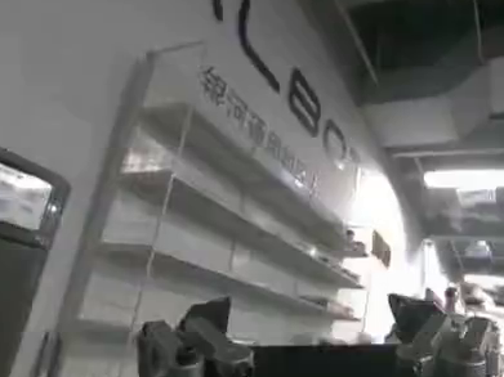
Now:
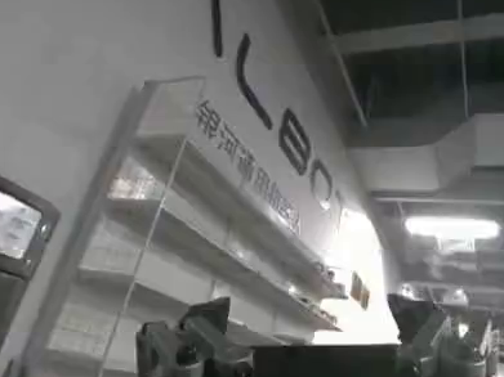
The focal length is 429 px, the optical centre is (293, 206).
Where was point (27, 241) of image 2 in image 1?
[41, 213]
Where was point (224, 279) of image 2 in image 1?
[244, 244]
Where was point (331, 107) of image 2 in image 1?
[340, 64]
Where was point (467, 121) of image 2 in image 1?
[481, 67]
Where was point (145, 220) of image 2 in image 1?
[158, 191]
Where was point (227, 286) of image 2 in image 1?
[247, 251]
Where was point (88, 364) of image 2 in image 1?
[118, 333]
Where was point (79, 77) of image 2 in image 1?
[80, 53]
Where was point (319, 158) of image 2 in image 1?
[330, 118]
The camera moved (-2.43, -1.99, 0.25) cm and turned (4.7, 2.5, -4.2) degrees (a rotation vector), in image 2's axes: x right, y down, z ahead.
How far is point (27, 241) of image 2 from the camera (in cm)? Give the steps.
Match in image 1: (41, 213)
Lens distortion: small
Corrected for the turn = (41, 213) rotated by (-4.7, -2.5, 4.2) degrees = (13, 229)
Disparity in x = 13 - 27 = -14 px
Pixels from centre = 13 - 293 = -280 px
Depth = (focal length * move right - pixels from centre * move ahead) / disparity = (429 * (-2.43) - (-280) * 0.25) / (-14) = (-1042.47 - (-70)) / (-14) = -972.47 / (-14) = 69.5 cm
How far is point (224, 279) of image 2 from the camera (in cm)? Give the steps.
Match in image 1: (244, 244)
Lens distortion: small
Corrected for the turn = (244, 244) rotated by (-4.7, -2.5, 4.2) degrees = (220, 276)
Disparity in x = 220 - 224 = -4 px, too small to triangulate
Depth ≈ 285.7 cm
